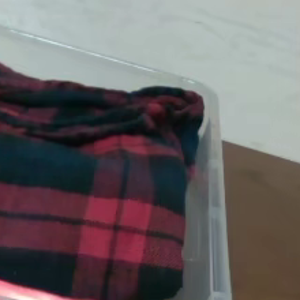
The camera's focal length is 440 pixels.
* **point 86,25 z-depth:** 586 millimeters.
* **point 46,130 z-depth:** 247 millimeters.
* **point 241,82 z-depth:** 588 millimeters.
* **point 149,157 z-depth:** 234 millimeters.
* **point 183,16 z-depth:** 564 millimeters.
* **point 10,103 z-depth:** 268 millimeters.
